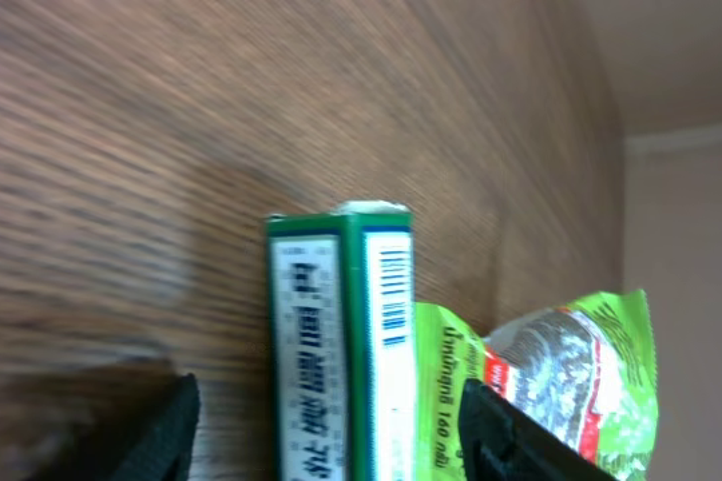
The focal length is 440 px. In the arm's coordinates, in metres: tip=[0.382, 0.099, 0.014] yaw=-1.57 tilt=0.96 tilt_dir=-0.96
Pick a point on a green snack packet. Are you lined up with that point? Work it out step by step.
Green snack packet: at (566, 361)
Where the gripper would land if it went straight down: (274, 384)
Gap right in the image ≈ 0.121 m
Gap up in the image ≈ -0.009 m (measured in the arm's xy plane; from this camera angle, the point appears above the landing spot)
Image right, in the arm's axes = (cos(yaw), sin(yaw)) = (cos(-1.57), sin(-1.57)) = (0.001, -1.000)
Image up, in the arm's axes = (-sin(yaw), cos(yaw)) = (1.000, 0.001)
Move = gap right × image right + gap up × image up = 0.121 × (0.001, -1.000) + (-0.009) × (1.000, 0.001) = (-0.009, -0.121) m
Target = tip + move = (0.382, 0.099) + (-0.009, -0.121) = (0.373, -0.022) m
Length of the move = √((-0.009)² + (-0.121)²) = 0.121 m
Lined up (within 0.02 m)? 0.121 ≥ 0.02, so no
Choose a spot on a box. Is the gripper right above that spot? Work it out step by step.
Box: at (340, 251)
Where the gripper would land if it went straight down: (274, 384)
Gap right in the image ≈ 0.002 m
Gap up in the image ≈ 0.032 m
Image right, in the arm's axes = (cos(yaw), sin(yaw)) = (cos(-1.57), sin(-1.57)) = (0.001, -1.000)
Image up, in the arm's axes = (-sin(yaw), cos(yaw)) = (1.000, 0.001)
Move = gap right × image right + gap up × image up = 0.002 × (0.001, -1.000) + 0.032 × (1.000, 0.001) = (0.032, -0.002) m
Target = tip + move = (0.382, 0.099) + (0.032, -0.002) = (0.414, 0.097) m
Length of the move = √(0.032² + (-0.002)²) = 0.032 m
Lined up (within 0.02 m)? 0.032 ≥ 0.02, so no
